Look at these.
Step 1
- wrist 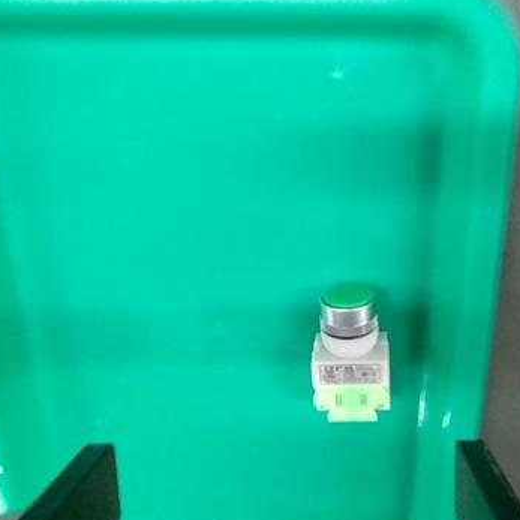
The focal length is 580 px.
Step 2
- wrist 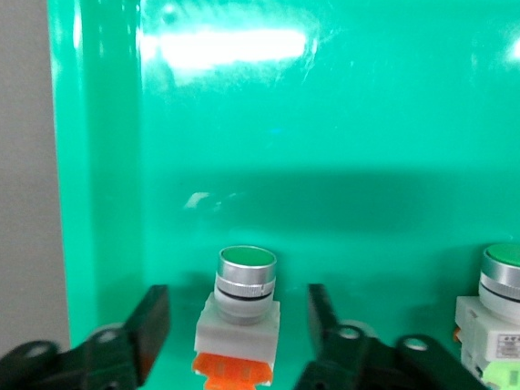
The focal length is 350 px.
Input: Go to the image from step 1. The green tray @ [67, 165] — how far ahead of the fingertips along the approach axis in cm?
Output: 12.0 cm.
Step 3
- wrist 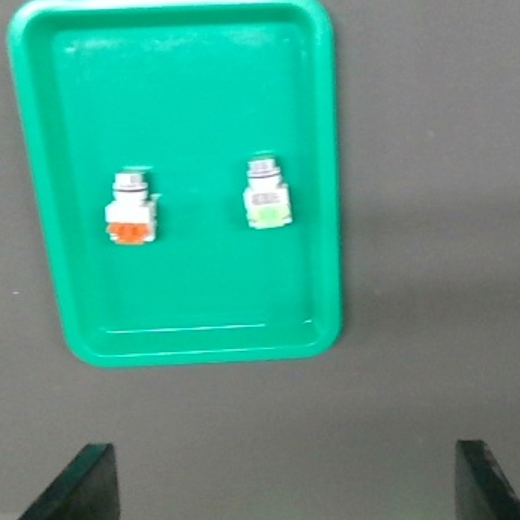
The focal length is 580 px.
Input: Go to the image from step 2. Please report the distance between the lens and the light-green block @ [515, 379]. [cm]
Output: 14.9 cm.
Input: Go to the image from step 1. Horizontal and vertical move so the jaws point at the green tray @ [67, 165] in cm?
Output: Left 11.3 cm, then up 9.8 cm.
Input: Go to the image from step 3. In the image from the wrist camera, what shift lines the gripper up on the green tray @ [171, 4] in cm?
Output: Left 11.7 cm, then up 24.6 cm.
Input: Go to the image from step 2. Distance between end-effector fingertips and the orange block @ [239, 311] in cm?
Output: 0.9 cm.
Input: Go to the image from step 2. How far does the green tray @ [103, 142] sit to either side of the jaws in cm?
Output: Left 6.1 cm.
